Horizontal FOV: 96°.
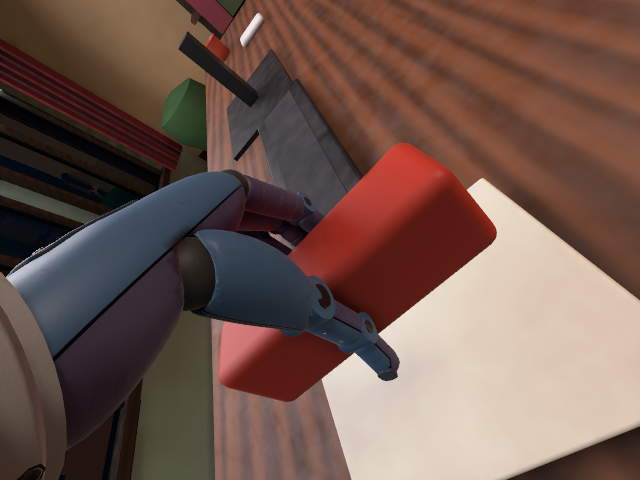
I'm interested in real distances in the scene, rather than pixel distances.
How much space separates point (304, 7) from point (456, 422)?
1156 millimetres

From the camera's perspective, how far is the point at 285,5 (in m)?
1.095

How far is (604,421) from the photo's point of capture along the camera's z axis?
0.174 metres

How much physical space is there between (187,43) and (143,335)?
35.66 inches

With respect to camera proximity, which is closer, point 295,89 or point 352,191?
point 352,191

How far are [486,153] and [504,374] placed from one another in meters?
0.236

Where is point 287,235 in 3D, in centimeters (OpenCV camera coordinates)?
(-2.2, -0.3, 19.8)

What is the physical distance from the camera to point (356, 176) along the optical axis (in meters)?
0.424

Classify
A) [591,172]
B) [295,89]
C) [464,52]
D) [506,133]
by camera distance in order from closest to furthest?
[591,172]
[506,133]
[464,52]
[295,89]

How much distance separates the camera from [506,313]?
0.745 feet

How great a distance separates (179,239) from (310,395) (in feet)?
1.151

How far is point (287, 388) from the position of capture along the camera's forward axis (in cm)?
18.1

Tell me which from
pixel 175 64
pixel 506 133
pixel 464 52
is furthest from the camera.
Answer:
pixel 175 64

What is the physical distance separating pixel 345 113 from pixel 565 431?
52.9cm

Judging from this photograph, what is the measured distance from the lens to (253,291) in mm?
91

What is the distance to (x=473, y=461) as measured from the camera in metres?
0.207

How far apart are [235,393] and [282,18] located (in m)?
1.210

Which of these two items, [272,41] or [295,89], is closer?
[295,89]

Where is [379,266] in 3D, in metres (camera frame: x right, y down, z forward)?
(0.028, 0.013, 0.138)

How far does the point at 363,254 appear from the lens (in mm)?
133

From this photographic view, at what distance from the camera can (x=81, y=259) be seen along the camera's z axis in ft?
0.208

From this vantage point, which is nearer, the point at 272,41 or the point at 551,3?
the point at 551,3

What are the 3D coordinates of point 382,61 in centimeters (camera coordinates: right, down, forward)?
(11.5, -32.9, 53.5)
